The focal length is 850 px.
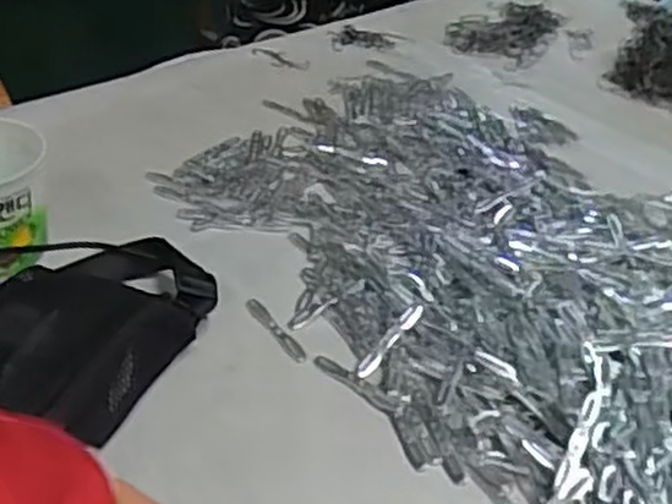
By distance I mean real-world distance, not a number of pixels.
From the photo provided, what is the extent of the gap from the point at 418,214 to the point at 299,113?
0.688 ft

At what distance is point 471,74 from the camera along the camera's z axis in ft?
3.344

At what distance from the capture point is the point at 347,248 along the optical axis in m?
0.693

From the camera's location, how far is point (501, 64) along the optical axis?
41.30 inches

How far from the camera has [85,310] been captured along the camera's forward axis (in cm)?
52.3

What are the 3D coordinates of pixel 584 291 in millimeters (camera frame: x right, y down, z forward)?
(179, 27, 657)

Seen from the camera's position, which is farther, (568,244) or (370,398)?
(568,244)

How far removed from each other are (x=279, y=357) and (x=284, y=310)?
4.9 centimetres

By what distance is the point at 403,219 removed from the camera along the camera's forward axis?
29.00 inches

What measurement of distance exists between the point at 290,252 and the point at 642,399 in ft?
0.885

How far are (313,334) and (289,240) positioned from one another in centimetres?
10.6

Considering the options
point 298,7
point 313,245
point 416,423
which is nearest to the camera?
point 416,423

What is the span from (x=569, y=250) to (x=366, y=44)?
1.468ft

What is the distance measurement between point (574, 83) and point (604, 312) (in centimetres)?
47.2

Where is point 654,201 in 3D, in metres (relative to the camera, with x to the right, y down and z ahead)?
(0.292, -0.050, 0.834)

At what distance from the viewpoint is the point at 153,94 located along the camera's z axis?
0.904 m

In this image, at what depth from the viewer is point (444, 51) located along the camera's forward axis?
105.9cm

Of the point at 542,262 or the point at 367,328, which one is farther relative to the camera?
the point at 542,262

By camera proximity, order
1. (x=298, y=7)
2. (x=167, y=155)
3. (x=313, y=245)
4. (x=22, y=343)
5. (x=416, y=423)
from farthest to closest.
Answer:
(x=298, y=7) > (x=167, y=155) > (x=313, y=245) > (x=416, y=423) > (x=22, y=343)

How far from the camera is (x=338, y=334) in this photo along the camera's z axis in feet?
2.045

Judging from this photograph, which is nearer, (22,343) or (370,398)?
(22,343)

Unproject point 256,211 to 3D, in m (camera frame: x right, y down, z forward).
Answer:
(-0.069, -0.035, 0.727)

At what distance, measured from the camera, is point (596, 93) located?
102.8cm
